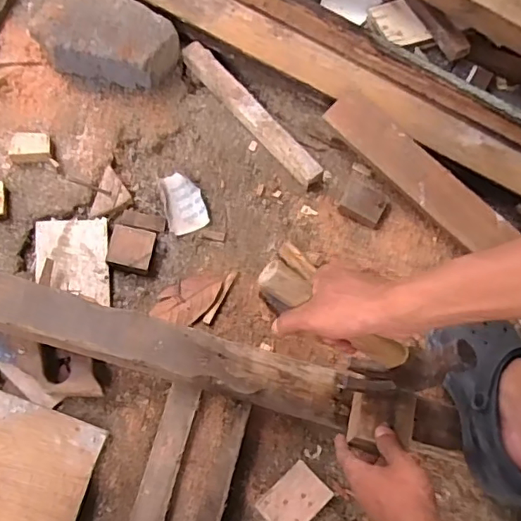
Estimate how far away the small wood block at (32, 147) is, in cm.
79.2
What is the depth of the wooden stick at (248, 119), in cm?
81.5
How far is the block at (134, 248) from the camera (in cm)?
75.2
